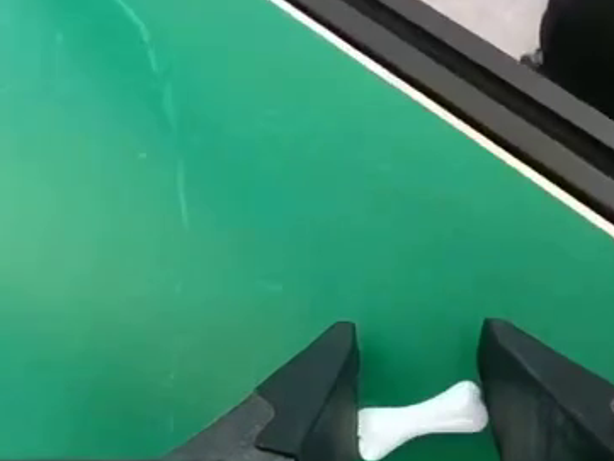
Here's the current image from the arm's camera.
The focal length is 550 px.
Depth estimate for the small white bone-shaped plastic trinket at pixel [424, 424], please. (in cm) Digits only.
10.2
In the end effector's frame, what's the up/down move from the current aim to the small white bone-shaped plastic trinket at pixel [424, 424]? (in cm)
0.9 down
